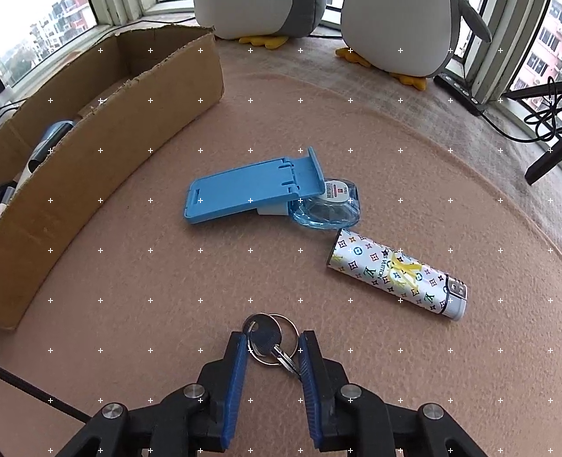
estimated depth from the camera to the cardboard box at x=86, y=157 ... 4.9 in
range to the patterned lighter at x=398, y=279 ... 4.9 in
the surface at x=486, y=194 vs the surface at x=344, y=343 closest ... the surface at x=344, y=343
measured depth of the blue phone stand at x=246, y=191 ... 5.7 in
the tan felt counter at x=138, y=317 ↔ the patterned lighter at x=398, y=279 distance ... 5.4 in
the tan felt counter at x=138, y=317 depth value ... 5.0 in
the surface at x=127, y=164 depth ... 6.3 in
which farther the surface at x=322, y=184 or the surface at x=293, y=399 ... the surface at x=322, y=184
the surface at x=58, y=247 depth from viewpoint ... 5.3 in
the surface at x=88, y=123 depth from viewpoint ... 4.5 in
